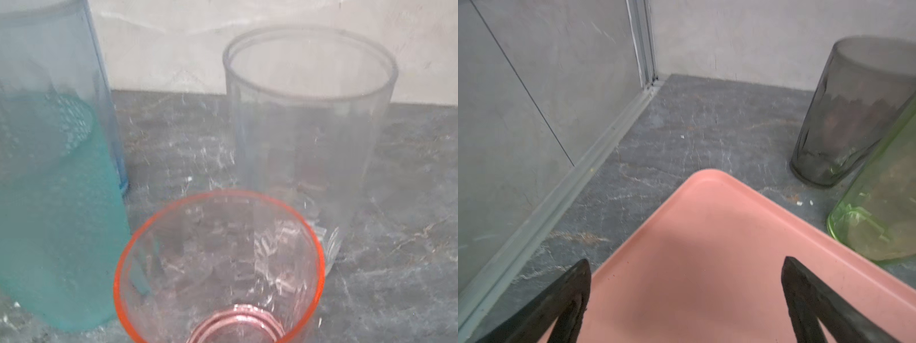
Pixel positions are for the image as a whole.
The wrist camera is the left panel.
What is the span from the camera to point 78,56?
0.25 meters

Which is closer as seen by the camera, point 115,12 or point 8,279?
point 8,279

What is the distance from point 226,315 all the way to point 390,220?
15.8cm

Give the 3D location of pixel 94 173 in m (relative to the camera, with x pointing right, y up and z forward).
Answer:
(-0.060, -0.002, 0.175)

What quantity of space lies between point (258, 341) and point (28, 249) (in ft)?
0.42

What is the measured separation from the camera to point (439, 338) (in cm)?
18.8

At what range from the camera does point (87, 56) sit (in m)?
0.25

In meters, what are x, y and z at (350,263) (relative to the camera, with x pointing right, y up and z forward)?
(0.092, -0.066, 0.240)

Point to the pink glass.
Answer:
[218,302]

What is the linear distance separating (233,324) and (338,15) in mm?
350

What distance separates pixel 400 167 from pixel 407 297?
0.485 feet

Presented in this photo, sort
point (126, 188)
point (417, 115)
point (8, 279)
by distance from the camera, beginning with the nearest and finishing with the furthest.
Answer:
point (8, 279), point (126, 188), point (417, 115)

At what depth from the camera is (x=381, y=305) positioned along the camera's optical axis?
0.21 meters

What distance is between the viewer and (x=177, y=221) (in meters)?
0.17

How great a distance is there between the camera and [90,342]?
0.22m

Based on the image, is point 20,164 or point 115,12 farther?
point 115,12

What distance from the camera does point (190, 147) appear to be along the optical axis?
0.37 m

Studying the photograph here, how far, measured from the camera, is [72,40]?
0.786ft
